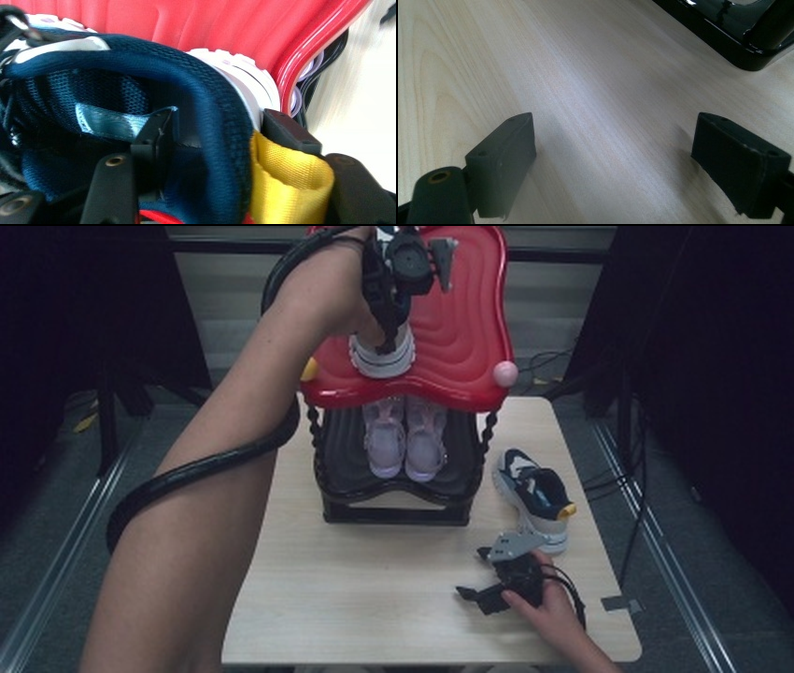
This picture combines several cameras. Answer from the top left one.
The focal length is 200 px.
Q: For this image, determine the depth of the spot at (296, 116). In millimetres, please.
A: About 330 mm from the camera.
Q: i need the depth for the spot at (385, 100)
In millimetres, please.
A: Maybe 358 mm.
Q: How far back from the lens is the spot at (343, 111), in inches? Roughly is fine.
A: The spot at (343, 111) sits about 15 in away.
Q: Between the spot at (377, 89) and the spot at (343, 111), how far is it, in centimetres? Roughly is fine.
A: It's about 6 cm.
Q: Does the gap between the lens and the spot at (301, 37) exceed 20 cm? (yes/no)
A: no
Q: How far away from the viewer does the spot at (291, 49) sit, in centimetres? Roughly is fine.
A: The camera is 15 cm from the spot at (291, 49).
